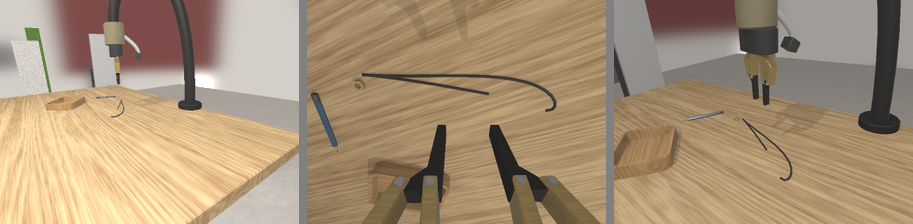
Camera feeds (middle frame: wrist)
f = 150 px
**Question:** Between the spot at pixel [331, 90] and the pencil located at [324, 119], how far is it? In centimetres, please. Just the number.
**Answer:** 5.2

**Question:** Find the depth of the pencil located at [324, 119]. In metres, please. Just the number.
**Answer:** 0.224

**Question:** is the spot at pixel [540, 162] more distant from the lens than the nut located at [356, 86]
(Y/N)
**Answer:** Y

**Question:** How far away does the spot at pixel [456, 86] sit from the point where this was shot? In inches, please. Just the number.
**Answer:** 8.0

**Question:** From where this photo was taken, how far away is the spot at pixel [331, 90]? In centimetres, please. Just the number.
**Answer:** 20.5

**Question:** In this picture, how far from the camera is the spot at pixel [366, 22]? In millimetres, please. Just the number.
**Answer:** 162

